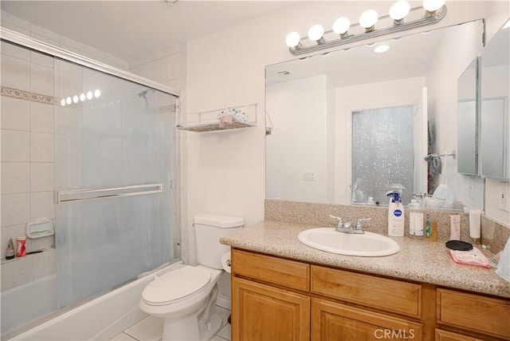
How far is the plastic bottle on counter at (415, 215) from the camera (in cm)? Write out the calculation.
Edges: (416, 199), (416, 236)
Physical size ~ 20.6 cm
Apparent size = 236 - 199 = 37 px
Focal length ~ 240 px
Depth = focal length * physical size / apparent size = 240 * 20.6 / 37 = 133.6 cm
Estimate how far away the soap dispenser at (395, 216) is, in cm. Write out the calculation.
Edges: (395, 190), (396, 236)
Physical size ~ 26.6 cm
Apparent size = sqrt((396 - 395)**2 + (236 - 190)**2) = 46 px
Depth = focal length * physical size / apparent size = 240 * 26.6 / 46 = 138.8 cm
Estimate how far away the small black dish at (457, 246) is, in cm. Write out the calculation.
Edges: (445, 244), (472, 246)
Physical size ~ 12.8 cm
Apparent size = sqrt((472 - 445)**2 + (246 - 244)**2) = 27 px
Depth = focal length * physical size / apparent size = 240 * 12.8 / 27 = 113.8 cm
